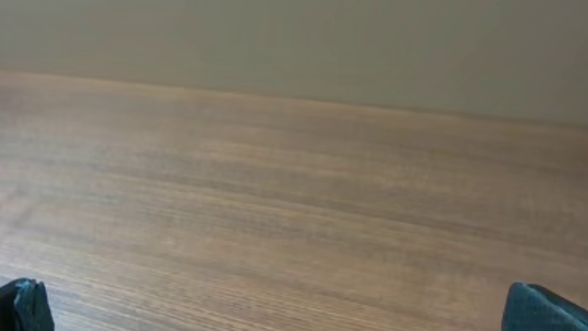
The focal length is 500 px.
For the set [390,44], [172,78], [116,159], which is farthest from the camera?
[172,78]

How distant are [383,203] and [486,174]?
117 mm

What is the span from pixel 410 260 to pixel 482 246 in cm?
6.1

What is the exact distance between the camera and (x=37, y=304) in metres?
0.095

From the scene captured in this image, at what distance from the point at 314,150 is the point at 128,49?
1.103ft

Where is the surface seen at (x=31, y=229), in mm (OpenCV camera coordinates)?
(-223, 54, 415)

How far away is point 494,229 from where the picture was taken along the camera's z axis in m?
0.410

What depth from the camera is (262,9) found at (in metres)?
0.595

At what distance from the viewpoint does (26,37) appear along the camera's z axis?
2.389ft

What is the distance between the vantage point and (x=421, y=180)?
47.4 centimetres

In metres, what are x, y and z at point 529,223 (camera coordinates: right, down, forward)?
(0.194, 0.047, 0.418)

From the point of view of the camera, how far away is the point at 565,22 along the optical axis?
50.9 cm

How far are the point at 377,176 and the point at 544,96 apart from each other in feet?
0.763

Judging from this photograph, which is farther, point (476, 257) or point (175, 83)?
point (175, 83)

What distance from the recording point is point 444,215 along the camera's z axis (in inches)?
16.82

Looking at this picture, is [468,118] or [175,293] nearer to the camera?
[175,293]

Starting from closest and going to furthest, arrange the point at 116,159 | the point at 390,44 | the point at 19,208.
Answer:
the point at 19,208
the point at 116,159
the point at 390,44

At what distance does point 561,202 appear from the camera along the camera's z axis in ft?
1.452

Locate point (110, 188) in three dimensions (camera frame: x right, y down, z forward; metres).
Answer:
(-0.176, 0.022, 0.470)

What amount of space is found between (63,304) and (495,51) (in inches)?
19.18

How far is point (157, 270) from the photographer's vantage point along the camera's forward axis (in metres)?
0.373

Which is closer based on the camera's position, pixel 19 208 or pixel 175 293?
pixel 175 293

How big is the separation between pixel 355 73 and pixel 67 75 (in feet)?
1.468
